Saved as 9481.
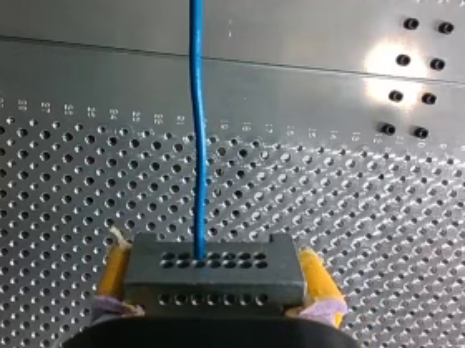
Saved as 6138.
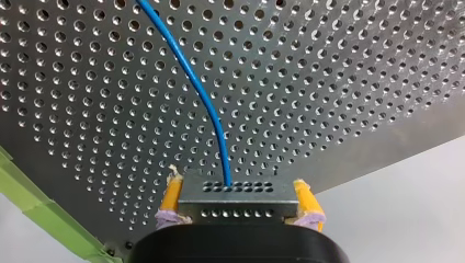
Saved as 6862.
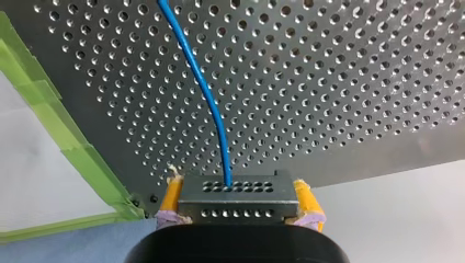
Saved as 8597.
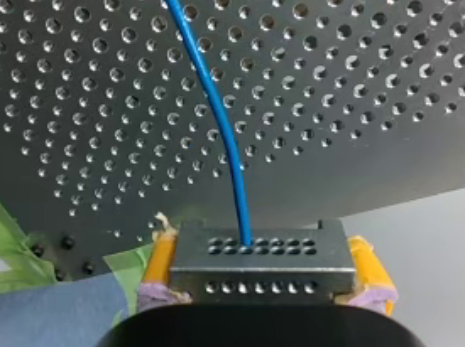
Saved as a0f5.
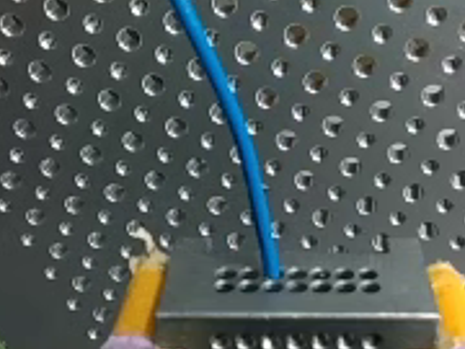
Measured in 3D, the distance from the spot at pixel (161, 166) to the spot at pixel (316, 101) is 7.2cm.
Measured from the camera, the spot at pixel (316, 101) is 29.7cm away.
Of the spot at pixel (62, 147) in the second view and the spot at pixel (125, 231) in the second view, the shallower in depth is the spot at pixel (62, 147) in the second view.
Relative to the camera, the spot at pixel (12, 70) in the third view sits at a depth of 33.6cm.
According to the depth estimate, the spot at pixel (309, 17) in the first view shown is 42.8cm from the camera.
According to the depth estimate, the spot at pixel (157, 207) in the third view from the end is 47.2cm from the camera.
